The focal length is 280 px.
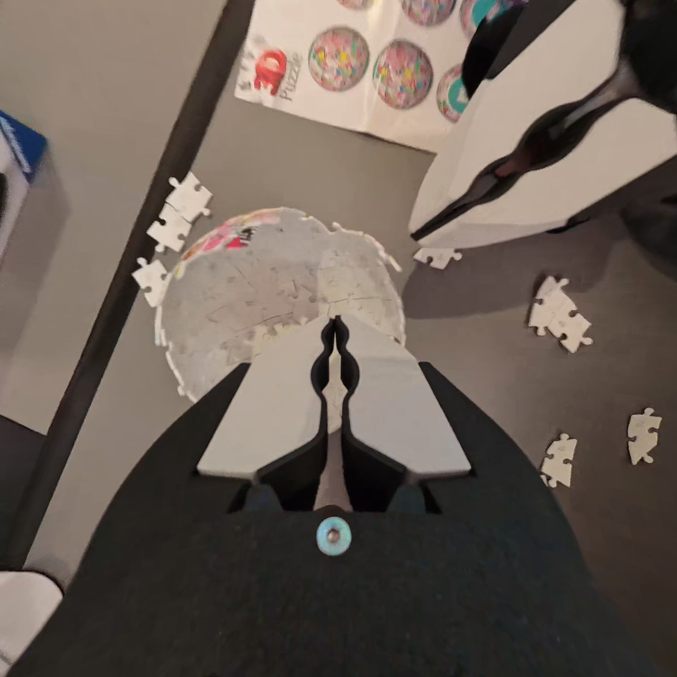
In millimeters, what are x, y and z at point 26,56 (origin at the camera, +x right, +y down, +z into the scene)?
(-238, -215, 217)

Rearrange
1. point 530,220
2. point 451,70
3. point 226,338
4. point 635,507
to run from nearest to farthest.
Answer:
point 530,220
point 226,338
point 451,70
point 635,507

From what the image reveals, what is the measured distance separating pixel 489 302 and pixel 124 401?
1.023 ft

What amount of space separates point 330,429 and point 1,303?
0.29 metres

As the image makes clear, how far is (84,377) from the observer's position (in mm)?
238

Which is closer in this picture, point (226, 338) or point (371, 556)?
point (371, 556)

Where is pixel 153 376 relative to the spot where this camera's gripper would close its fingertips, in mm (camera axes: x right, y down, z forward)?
(-153, 41, 94)

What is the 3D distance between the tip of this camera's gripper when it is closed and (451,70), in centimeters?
22.1

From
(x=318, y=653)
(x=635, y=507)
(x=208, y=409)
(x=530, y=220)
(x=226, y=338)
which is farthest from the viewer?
(x=635, y=507)

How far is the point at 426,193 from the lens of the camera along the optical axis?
11.7cm

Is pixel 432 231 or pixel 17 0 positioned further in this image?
pixel 17 0

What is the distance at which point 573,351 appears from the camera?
222 mm

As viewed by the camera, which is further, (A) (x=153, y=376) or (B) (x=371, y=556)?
(A) (x=153, y=376)

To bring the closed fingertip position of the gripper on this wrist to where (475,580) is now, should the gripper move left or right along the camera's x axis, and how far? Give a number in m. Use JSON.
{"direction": "right", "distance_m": 0.023}

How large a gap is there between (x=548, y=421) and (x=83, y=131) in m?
0.44

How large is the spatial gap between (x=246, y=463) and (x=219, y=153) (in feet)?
0.80

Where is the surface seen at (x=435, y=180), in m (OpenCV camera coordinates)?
(0.039, -0.064, 0.114)

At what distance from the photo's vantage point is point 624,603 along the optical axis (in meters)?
0.25

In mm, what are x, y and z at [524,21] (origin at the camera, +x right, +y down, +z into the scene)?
(63, -107, 96)

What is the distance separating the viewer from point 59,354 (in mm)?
236

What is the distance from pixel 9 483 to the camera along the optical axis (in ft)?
0.81

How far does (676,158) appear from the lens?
10.1 cm

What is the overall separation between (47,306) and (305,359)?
267 millimetres

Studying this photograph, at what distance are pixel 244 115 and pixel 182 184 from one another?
72 millimetres

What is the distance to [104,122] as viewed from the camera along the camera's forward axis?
8.67 inches

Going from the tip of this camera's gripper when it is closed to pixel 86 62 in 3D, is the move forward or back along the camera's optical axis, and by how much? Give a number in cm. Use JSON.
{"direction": "forward", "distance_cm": 7.3}

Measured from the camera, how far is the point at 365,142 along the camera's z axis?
21.9 centimetres
